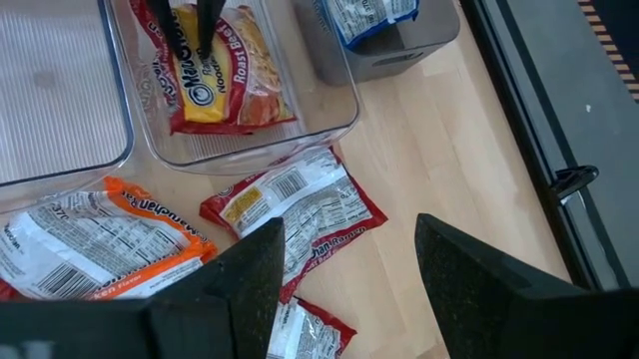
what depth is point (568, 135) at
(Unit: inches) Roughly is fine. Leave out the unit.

65

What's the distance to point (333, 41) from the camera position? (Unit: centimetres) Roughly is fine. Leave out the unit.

32

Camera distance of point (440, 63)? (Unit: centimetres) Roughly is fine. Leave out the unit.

41

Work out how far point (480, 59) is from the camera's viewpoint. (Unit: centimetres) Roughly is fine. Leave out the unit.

43

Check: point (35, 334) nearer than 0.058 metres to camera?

Yes.

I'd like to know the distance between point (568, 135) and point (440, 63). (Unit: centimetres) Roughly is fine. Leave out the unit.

167

